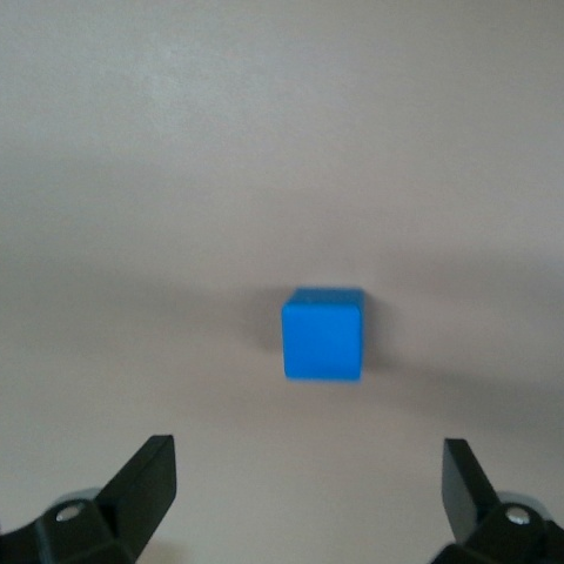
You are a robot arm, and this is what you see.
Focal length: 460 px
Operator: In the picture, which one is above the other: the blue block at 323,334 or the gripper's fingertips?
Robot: The blue block at 323,334.
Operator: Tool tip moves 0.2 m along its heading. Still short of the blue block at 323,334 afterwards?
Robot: No.
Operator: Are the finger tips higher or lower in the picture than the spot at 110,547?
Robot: Higher.
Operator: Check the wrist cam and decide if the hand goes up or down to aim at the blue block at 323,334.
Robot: Up.
